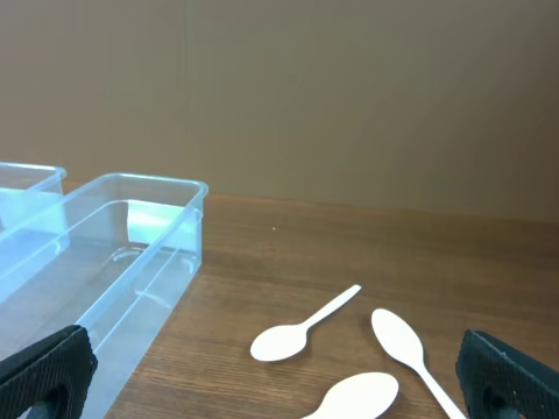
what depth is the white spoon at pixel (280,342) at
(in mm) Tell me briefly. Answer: From the viewpoint of this photo, the white spoon at pixel (280,342) is 338mm away.
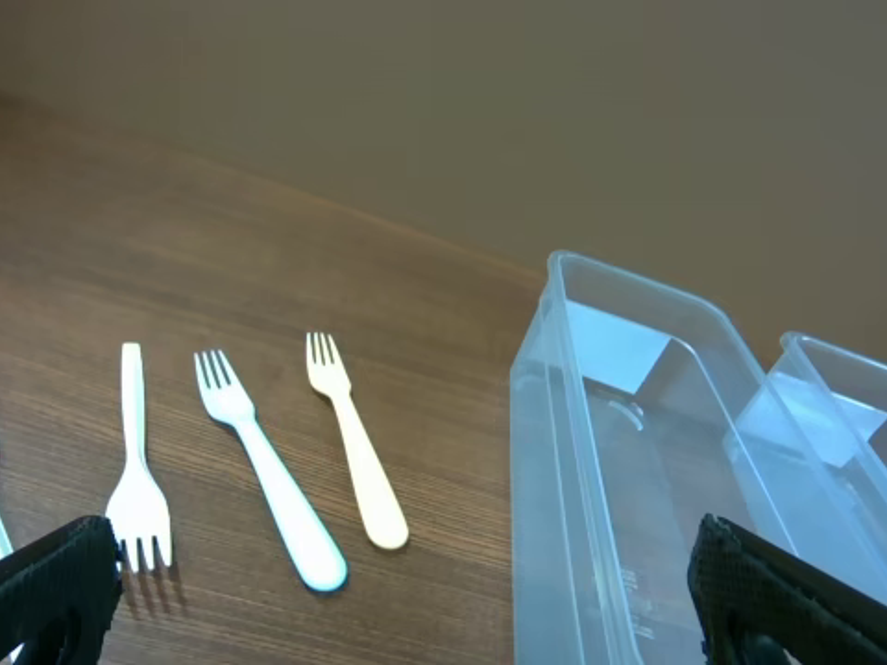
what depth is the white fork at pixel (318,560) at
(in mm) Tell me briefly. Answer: From the viewpoint of this photo, the white fork at pixel (318,560) is 271mm away.
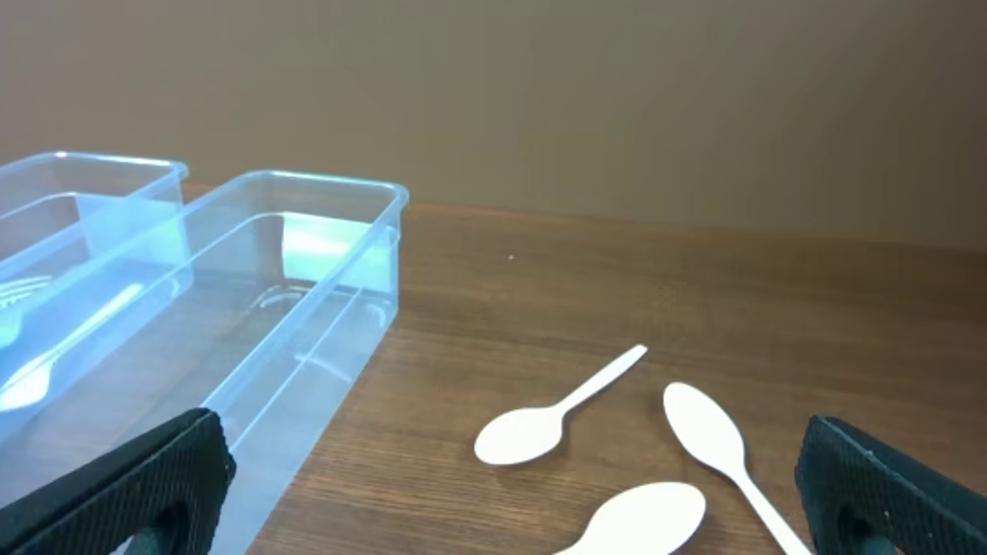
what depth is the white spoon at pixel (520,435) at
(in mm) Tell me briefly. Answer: From the viewpoint of this photo, the white spoon at pixel (520,435) is 338mm away.
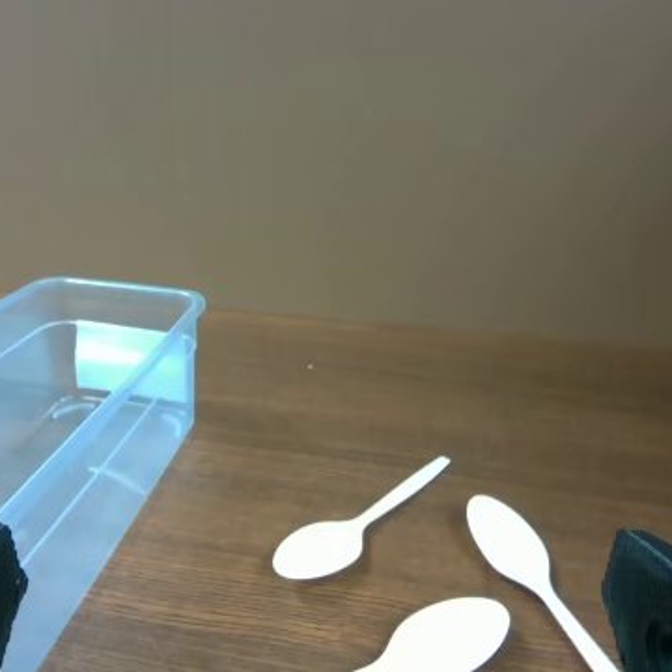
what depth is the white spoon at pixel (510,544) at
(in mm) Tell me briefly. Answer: From the viewpoint of this photo, the white spoon at pixel (510,544) is 346mm away.
